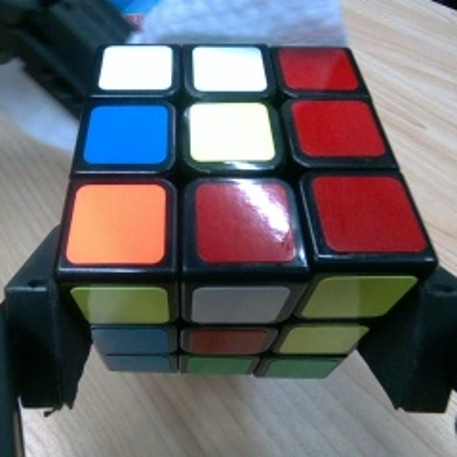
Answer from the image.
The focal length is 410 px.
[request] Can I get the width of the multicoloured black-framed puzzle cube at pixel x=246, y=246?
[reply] Looks like 5.0 centimetres.
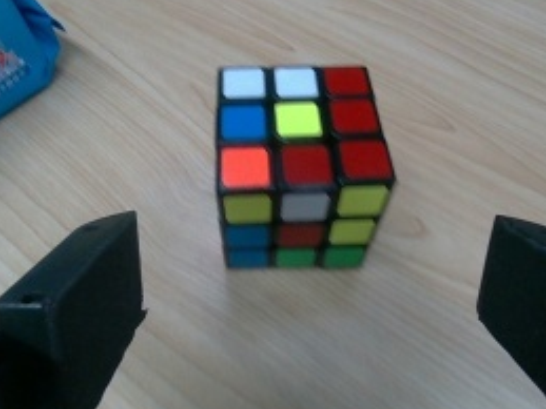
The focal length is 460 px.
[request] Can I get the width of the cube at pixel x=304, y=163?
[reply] Looks like 5.3 centimetres.
